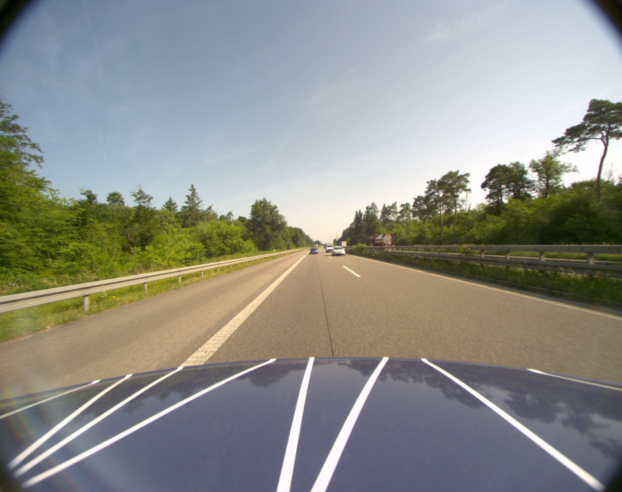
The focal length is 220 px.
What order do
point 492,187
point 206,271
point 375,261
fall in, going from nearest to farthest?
point 206,271, point 375,261, point 492,187

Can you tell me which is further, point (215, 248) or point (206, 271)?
point (215, 248)

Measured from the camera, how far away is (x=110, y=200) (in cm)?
4980

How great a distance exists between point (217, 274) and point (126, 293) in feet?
17.6

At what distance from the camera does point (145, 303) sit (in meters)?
7.09

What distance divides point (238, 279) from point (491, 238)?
46299 mm

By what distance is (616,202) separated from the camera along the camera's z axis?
23.1m

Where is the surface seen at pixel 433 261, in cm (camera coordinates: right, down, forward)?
(698, 77, 1263)

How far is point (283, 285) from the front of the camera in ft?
32.1

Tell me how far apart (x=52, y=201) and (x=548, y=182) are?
90661mm

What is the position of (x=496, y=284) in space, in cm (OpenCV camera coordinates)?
(673, 132, 797)

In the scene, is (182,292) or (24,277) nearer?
(182,292)

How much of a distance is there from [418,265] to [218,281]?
40.5ft

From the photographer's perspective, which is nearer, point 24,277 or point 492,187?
point 24,277

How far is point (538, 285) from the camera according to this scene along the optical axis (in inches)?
269

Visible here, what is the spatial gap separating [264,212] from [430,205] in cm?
4729

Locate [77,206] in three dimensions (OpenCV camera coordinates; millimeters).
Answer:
(-38898, -7035, 36270)

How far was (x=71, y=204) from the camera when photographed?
105ft

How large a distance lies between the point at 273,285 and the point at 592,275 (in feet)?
33.0

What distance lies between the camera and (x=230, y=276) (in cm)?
1316

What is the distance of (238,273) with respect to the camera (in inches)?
581

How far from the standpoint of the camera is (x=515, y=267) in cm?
819

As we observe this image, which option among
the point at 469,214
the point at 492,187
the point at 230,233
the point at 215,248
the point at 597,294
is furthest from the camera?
the point at 469,214
